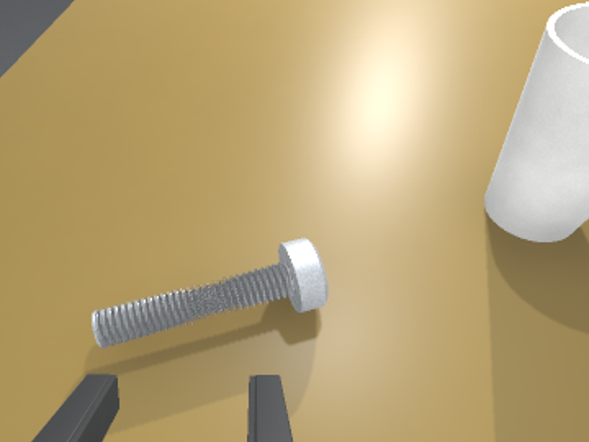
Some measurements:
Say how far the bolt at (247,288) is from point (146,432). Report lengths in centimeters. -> 8 centimeters
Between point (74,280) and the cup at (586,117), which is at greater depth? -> point (74,280)
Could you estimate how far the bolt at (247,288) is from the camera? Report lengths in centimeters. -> 21 centimeters
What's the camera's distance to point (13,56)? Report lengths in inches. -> 88 inches
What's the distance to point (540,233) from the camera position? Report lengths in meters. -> 0.26 meters
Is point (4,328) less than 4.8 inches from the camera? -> no
